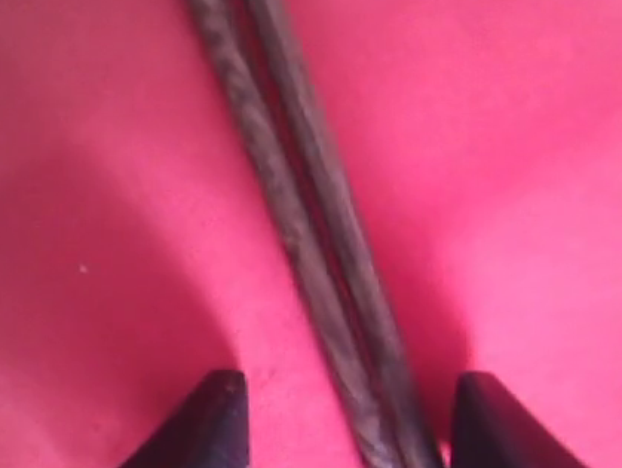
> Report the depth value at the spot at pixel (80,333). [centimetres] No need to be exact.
12 cm
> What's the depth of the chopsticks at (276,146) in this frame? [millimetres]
112 mm
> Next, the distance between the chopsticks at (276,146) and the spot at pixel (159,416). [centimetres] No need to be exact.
5 cm
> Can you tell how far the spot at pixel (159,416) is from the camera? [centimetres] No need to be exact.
12 cm
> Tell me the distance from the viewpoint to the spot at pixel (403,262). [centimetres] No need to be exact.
12 cm
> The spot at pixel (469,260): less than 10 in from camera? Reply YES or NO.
YES
